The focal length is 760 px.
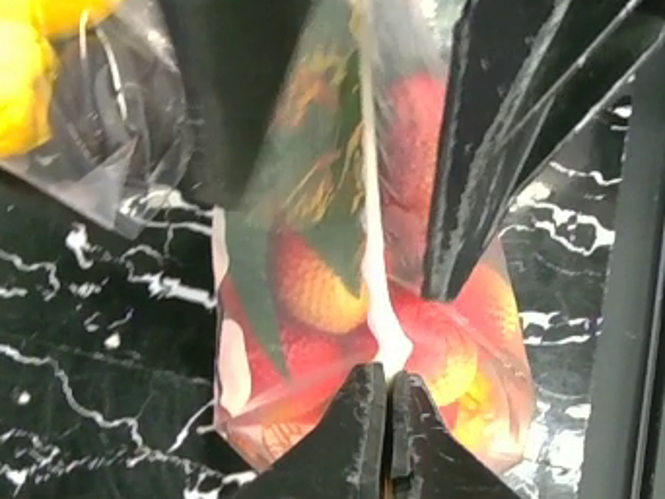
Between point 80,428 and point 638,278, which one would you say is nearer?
point 80,428

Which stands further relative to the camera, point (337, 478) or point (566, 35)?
point (566, 35)

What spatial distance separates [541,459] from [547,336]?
0.224ft

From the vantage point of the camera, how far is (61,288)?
394 mm

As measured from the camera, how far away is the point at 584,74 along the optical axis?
16.4cm

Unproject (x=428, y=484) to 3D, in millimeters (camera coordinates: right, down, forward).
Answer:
(11, 27, 84)

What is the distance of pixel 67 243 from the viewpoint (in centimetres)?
40.1

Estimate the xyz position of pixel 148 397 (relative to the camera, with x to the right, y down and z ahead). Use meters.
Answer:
(-0.091, 0.074, 0.384)

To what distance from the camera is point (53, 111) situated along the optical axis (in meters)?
0.372

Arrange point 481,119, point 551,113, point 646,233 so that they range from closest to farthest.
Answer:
point 481,119
point 551,113
point 646,233

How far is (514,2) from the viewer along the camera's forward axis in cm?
11.8

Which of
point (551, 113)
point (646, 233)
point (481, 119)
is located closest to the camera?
point (481, 119)

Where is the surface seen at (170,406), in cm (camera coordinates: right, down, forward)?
(-8.1, 7.9, 38.5)

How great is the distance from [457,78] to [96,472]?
309mm

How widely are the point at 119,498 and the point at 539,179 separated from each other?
0.944 feet

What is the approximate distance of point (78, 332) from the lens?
0.389 m

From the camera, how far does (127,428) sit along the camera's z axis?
379mm

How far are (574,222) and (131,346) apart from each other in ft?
0.845

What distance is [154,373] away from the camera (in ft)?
1.273

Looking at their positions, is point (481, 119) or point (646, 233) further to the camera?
point (646, 233)

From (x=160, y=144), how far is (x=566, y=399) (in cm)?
25.2

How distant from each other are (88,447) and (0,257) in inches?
4.16

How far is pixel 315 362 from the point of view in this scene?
0.192m
